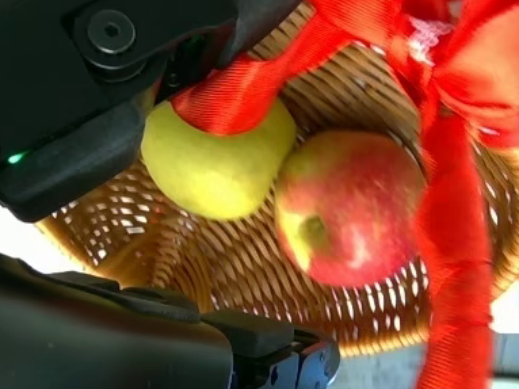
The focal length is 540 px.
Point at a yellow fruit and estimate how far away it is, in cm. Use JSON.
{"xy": [212, 156], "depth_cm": 20.2}
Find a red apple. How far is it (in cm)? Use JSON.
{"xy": [346, 206], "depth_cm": 19.6}
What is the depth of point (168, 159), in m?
0.208
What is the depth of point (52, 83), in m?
0.077
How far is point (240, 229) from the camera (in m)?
0.257
